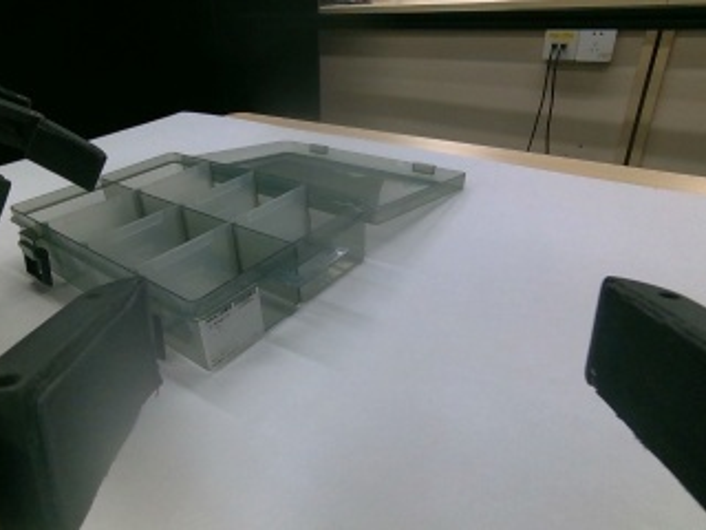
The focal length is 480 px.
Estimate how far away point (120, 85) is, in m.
0.90
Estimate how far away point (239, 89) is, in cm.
114.7
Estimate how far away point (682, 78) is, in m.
1.20
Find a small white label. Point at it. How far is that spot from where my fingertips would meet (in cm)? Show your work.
Where the fingertips would meet: pixel (363, 292), depth ≈ 11.2 cm
Small white label: pixel (234, 325), depth ≈ 22.2 cm
Ahead = object depth - fingertip depth = 22.2 - 11.2 = 11.0 cm
Right of the fingertips ≈ -5.1 cm
Down from the fingertips ≈ 2.2 cm
Straight-line distance = sqrt(ahead^2 + right^2 + down^2) = sqrt(11.0^2 + (-5.1)^2 + 2.2^2) = 12.3 cm
